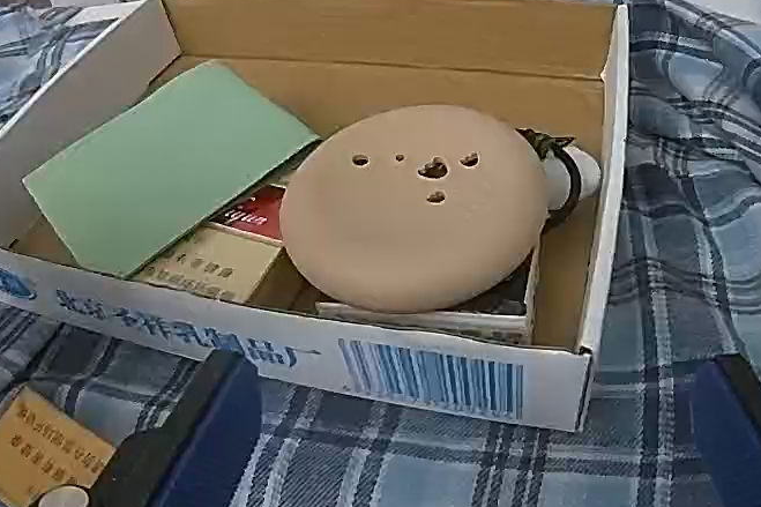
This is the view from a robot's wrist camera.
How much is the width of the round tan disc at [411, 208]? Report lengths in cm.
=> 8.0 cm
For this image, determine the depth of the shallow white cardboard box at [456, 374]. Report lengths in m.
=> 0.180 m
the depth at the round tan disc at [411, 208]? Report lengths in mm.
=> 210 mm
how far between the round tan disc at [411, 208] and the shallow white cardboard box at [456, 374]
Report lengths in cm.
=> 5.3 cm
